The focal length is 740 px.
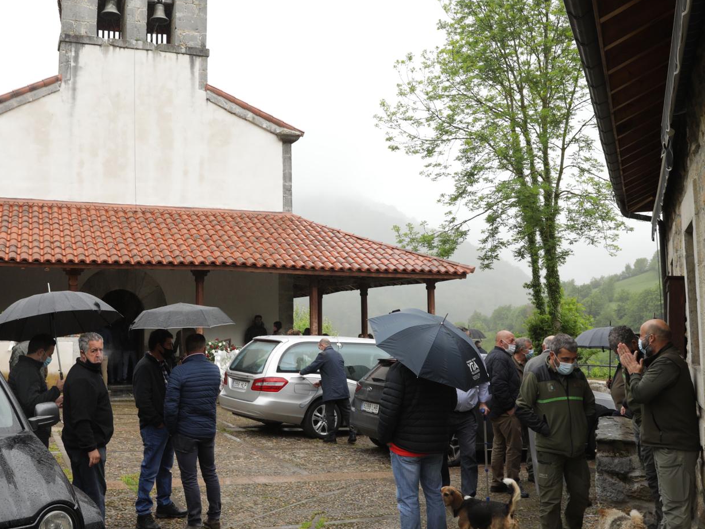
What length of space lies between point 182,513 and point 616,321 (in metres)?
22.5

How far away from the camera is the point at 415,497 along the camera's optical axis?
5500mm

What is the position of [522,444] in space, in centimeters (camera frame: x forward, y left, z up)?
(816, -179, -191)

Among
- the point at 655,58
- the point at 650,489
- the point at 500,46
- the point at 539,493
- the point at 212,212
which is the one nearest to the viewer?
the point at 655,58

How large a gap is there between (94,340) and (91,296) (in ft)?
4.78

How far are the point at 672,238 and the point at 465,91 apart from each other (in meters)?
20.0

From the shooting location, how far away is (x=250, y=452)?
33.8ft

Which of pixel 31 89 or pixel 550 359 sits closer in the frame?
pixel 550 359

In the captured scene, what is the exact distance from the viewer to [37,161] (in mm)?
18432

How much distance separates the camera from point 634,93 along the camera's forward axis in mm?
5513

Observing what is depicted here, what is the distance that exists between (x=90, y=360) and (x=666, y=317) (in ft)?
19.6

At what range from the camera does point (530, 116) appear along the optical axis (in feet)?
86.6

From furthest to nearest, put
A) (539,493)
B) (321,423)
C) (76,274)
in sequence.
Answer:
(76,274)
(321,423)
(539,493)

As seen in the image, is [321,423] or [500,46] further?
[500,46]

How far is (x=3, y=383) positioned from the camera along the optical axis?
4.55m

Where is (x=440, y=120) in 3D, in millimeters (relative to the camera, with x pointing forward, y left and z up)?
(27741, -3167, 5320)

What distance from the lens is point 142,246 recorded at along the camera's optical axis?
16.9 m

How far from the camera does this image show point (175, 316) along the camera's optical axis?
7.42 meters

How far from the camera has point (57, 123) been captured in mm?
18702

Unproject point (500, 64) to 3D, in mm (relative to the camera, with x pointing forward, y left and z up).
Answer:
(26704, -5153, 7061)

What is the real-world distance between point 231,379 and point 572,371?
757cm

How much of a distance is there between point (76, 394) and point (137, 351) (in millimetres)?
14404

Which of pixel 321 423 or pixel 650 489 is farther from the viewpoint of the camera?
pixel 321 423
